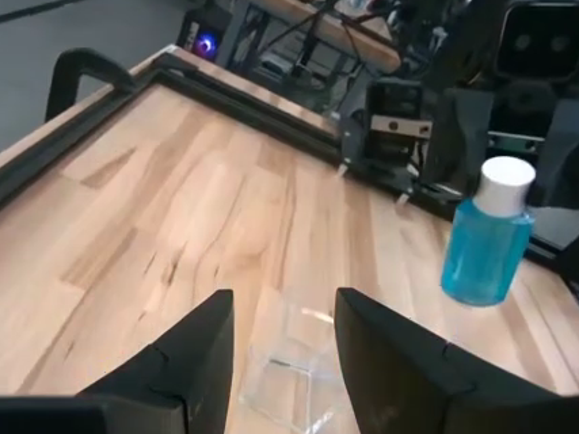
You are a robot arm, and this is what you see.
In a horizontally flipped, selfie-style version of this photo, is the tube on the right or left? Left.
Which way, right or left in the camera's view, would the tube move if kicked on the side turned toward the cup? Right.
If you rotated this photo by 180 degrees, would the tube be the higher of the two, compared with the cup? No.
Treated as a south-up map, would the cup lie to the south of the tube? No.
